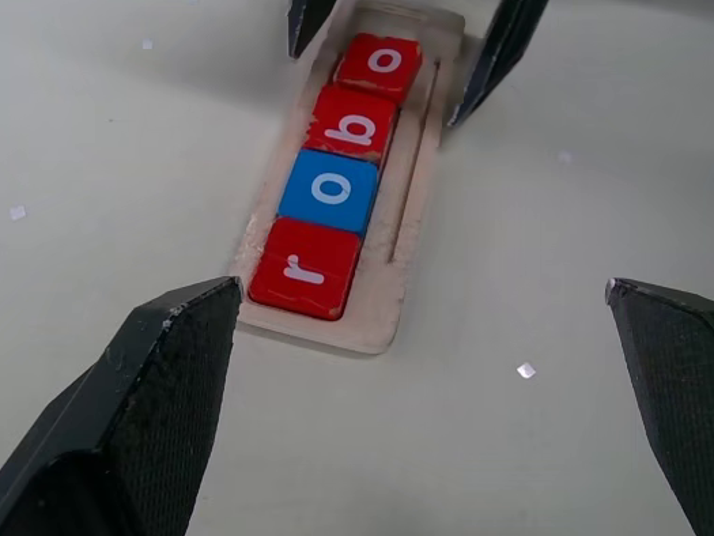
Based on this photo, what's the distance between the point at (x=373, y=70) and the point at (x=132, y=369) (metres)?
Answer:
Just about 0.180 metres.
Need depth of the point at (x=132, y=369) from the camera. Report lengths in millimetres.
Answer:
The depth is 67 millimetres.
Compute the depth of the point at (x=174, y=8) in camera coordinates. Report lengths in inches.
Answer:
Its depth is about 9.4 inches.
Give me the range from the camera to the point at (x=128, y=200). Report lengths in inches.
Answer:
7.7 inches or so.
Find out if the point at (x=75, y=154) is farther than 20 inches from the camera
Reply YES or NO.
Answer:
NO.
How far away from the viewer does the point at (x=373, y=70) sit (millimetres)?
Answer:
I'd say 216 millimetres.
